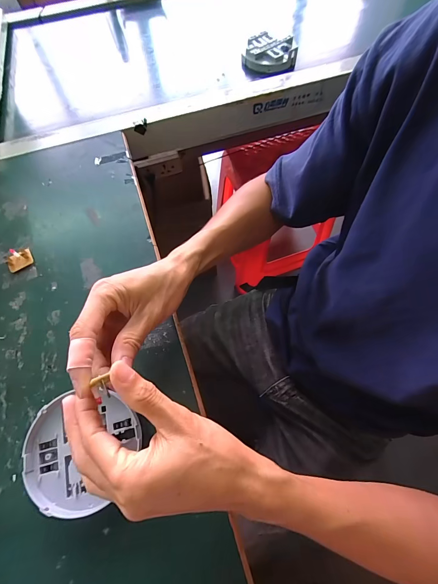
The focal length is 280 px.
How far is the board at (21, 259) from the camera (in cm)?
36.8
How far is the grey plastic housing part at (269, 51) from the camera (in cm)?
54.9
